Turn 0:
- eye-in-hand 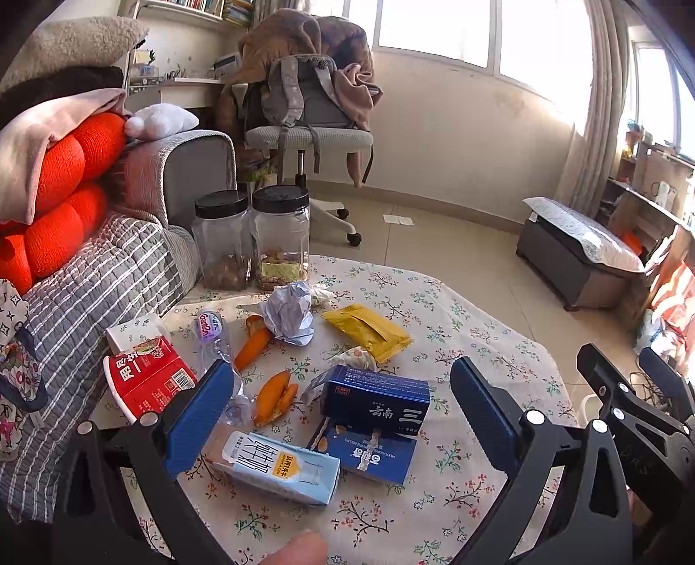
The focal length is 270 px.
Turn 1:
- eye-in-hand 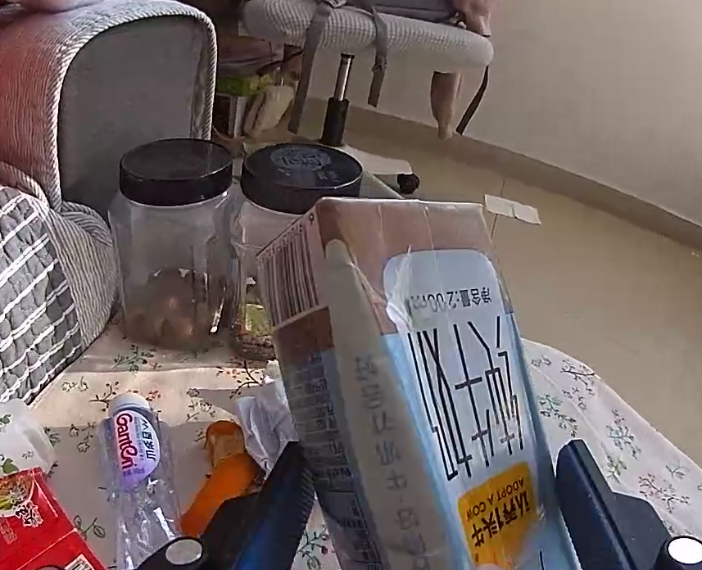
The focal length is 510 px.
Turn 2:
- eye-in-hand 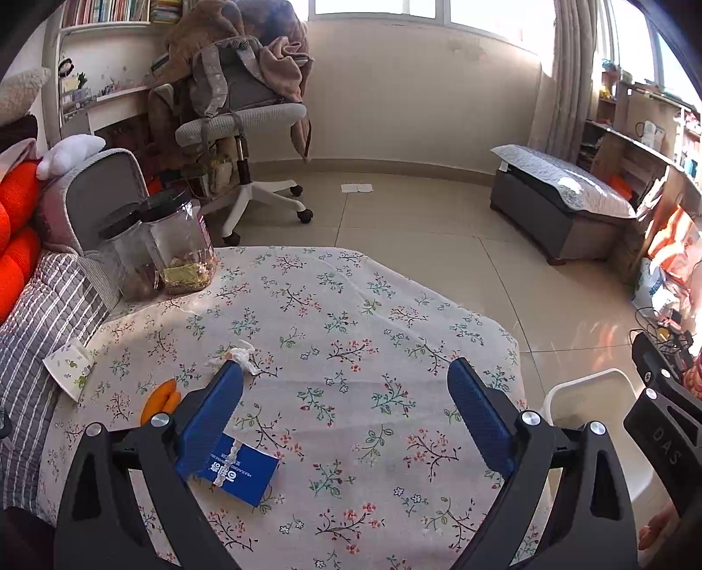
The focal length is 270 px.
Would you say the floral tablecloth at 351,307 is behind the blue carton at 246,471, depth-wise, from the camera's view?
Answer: Yes.
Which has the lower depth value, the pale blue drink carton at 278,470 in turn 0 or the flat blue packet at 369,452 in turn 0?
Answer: The pale blue drink carton.
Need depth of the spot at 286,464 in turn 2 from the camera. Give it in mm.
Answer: 216 mm.
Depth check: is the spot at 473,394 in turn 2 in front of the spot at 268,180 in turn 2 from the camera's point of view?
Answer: Yes.
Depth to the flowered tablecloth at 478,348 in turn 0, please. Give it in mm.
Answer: 373 mm.
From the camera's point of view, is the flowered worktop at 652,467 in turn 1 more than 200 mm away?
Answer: Yes.
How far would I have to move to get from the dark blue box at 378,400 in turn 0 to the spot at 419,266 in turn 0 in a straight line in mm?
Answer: 919 mm.
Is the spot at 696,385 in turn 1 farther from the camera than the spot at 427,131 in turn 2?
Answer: No.
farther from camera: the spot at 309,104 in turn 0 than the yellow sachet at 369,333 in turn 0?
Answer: Yes.
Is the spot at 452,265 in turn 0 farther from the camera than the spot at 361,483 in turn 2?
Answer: Yes.
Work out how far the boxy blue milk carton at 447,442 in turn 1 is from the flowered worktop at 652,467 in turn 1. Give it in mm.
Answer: 422 mm.
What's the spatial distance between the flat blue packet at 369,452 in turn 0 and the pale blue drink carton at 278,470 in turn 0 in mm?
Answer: 90 mm.
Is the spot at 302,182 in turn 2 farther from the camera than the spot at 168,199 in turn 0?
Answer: Yes.
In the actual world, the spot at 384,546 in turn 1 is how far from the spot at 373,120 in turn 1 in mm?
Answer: 1784 mm.
